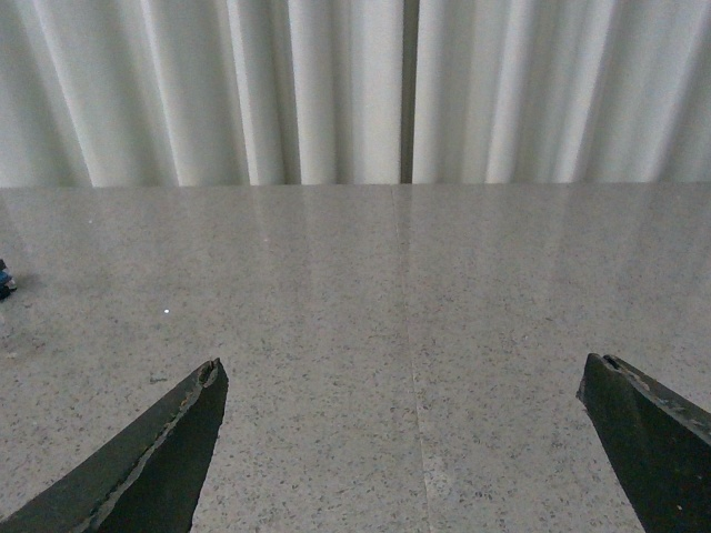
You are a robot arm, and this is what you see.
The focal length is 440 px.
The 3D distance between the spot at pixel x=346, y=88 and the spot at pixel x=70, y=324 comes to 480 millimeters.
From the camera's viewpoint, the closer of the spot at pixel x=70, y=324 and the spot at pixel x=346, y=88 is the spot at pixel x=70, y=324.
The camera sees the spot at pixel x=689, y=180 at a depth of 710 millimeters.
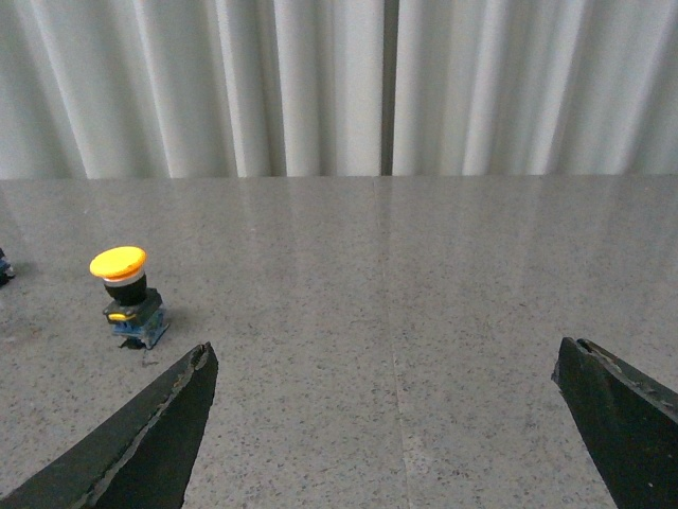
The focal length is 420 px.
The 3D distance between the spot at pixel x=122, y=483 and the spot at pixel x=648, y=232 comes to 607 millimeters.
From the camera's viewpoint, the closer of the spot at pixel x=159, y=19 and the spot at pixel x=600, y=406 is the spot at pixel x=600, y=406.
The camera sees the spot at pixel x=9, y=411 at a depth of 285 millimeters.
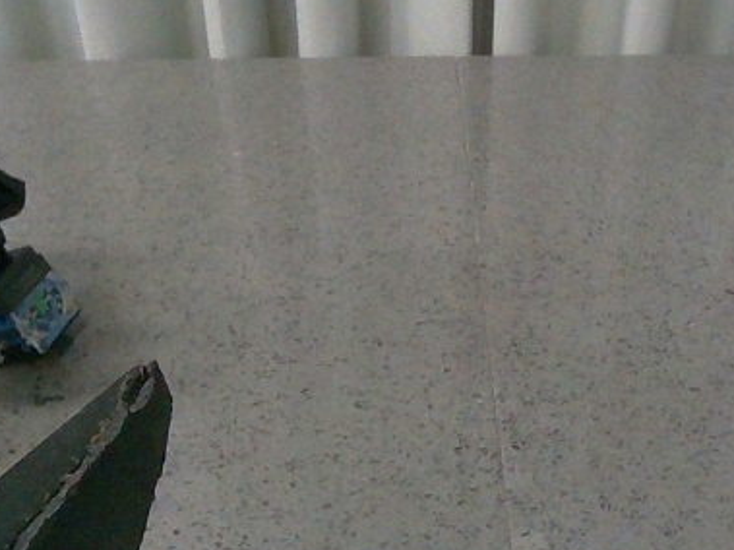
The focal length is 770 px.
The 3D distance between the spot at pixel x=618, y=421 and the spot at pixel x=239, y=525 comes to 152 millimeters.
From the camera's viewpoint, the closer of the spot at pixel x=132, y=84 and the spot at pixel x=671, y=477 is the spot at pixel x=671, y=477.
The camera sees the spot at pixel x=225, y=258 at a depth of 418 millimeters.
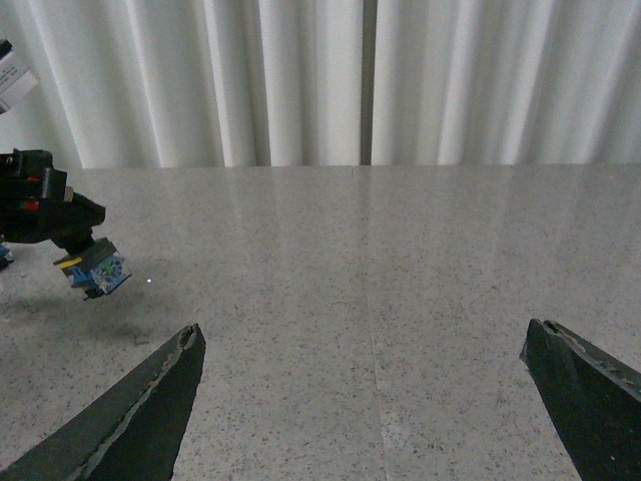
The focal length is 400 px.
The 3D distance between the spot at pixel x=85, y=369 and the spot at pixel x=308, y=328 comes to 174 millimeters.
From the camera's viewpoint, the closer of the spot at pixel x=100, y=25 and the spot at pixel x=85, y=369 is the spot at pixel x=85, y=369.
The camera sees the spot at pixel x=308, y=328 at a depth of 338 millimeters.
